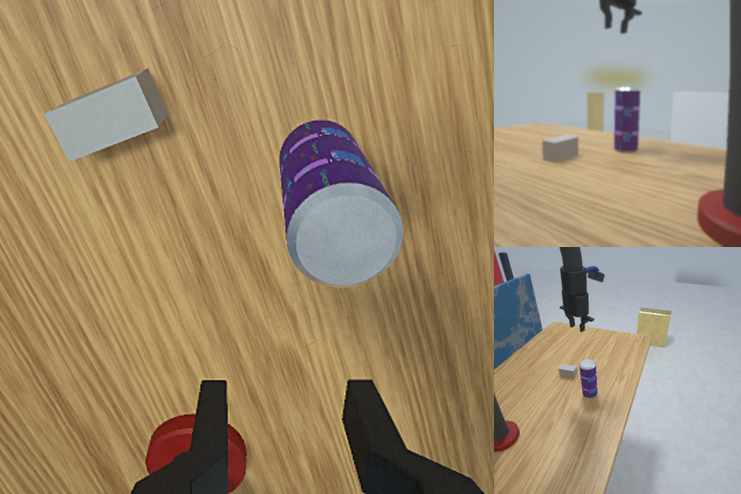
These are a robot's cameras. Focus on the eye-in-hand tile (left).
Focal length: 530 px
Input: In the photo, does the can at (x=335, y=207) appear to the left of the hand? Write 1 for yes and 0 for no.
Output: 0
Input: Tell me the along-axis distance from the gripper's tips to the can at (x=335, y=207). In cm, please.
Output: roughly 10.8 cm
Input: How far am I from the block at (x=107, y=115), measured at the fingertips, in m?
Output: roughly 0.232 m
